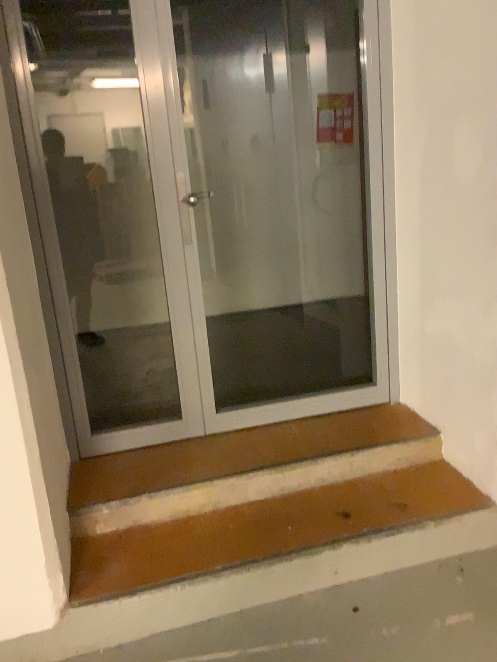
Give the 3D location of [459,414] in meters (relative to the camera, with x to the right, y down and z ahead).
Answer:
(0.85, 0.34, 2.65)

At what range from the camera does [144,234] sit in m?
4.86

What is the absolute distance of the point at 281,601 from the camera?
2.27 meters

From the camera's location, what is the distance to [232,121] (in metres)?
4.82

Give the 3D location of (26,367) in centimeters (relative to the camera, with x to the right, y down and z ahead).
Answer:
(-67, 11, 203)

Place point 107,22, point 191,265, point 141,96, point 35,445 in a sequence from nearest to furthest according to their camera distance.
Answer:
point 35,445 < point 141,96 < point 191,265 < point 107,22

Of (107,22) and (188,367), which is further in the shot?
(107,22)

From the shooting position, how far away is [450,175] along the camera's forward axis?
8.00 ft

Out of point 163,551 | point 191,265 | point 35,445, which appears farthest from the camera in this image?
point 191,265

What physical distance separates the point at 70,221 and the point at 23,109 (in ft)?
7.30

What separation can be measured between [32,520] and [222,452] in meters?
0.89

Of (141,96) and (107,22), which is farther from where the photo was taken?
(107,22)

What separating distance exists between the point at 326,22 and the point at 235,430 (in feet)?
11.0

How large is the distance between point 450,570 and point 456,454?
1.65 feet

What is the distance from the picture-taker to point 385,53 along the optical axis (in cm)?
269

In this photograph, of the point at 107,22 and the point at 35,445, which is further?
the point at 107,22

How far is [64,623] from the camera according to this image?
2122mm

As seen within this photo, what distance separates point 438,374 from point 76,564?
1595 millimetres

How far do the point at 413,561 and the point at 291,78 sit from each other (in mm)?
3639

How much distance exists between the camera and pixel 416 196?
273cm

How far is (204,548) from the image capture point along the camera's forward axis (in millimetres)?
2356

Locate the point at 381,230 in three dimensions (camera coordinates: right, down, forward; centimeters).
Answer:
(58, -43, 285)

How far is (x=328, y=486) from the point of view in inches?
105
